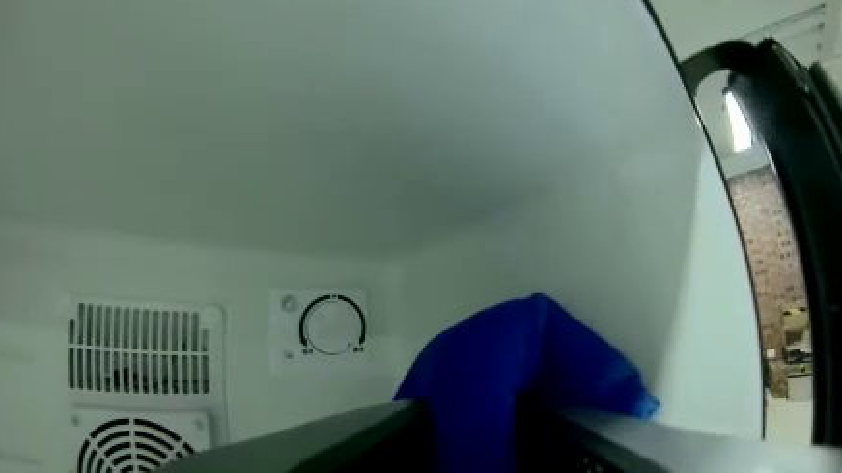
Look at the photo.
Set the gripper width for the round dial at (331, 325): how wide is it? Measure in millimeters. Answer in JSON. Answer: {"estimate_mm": 43}
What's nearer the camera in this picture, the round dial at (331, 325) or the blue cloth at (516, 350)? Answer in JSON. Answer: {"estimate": "blue cloth"}
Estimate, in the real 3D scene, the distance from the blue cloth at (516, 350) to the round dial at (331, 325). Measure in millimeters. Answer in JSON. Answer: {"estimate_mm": 137}
